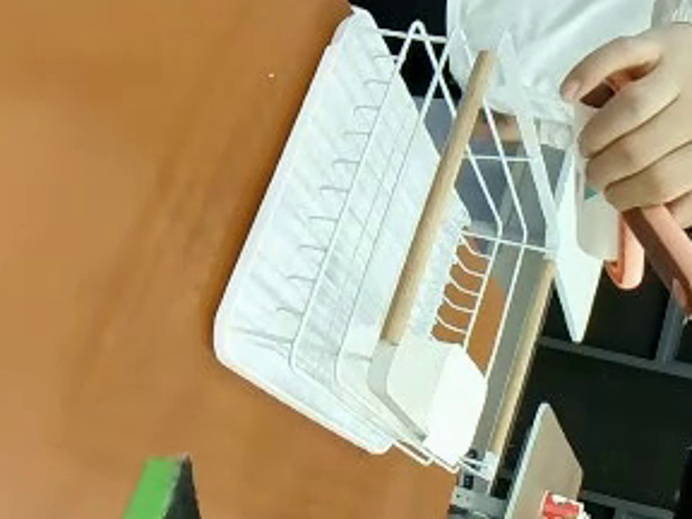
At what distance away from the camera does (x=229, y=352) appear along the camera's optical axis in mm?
629

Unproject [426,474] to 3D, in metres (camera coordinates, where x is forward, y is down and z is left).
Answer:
(1.185, 0.300, -0.109)

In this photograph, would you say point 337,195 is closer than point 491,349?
Yes

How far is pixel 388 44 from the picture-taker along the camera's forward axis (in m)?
0.848

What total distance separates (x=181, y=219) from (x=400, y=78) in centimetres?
32.0

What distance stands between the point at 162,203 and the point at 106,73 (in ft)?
0.334

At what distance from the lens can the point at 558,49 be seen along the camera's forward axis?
0.798 metres

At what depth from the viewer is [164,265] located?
566 millimetres

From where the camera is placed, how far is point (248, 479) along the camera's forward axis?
0.721 m

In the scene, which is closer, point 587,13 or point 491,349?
point 587,13

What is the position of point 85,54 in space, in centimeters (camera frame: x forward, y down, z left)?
(45.9, -11.2, 14.6)

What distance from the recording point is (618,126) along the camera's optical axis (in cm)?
43.4

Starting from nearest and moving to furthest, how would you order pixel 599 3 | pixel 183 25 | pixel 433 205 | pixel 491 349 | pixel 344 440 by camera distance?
1. pixel 183 25
2. pixel 433 205
3. pixel 599 3
4. pixel 344 440
5. pixel 491 349

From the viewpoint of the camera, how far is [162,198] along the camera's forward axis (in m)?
0.549

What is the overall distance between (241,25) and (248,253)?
0.537 ft

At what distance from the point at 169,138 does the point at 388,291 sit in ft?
1.335

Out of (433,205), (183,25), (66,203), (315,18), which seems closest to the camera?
(66,203)

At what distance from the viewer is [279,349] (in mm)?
715

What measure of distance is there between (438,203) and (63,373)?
0.280 m

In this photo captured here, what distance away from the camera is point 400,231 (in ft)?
2.975

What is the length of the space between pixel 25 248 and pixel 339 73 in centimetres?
34.7

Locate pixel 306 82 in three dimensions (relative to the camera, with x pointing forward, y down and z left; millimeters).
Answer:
(686, -141, 33)

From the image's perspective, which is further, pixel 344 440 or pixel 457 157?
pixel 344 440
